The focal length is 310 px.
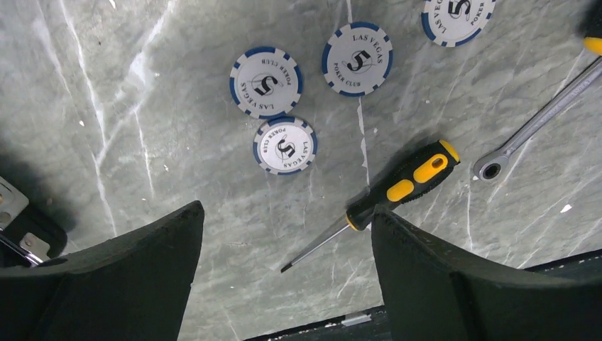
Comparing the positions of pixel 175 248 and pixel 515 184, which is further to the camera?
pixel 515 184

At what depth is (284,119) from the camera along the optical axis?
0.182m

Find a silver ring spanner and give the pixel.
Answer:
(539, 117)

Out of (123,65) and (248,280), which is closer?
(123,65)

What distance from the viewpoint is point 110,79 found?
0.520 feet

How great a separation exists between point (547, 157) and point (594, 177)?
59mm

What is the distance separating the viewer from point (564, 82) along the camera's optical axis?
19.7 centimetres

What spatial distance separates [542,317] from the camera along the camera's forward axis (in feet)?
0.158

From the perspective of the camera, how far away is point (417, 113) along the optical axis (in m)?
0.194

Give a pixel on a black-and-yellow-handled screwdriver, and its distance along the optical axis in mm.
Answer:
[405, 181], 196 mm

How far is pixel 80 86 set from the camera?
15.8 cm

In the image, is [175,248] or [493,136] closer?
[175,248]

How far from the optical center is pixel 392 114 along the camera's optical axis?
7.57 inches

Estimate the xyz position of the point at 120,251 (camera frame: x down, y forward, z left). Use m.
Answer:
(0.022, 0.085, 0.050)

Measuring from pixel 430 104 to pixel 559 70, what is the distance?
0.085 m

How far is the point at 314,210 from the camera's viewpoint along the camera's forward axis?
8.88 inches

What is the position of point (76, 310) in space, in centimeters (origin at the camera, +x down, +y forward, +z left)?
(2.9, 6.4, 4.7)

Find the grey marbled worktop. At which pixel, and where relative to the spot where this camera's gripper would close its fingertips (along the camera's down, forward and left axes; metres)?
(142,106), offset (-0.054, 0.019, 0.081)
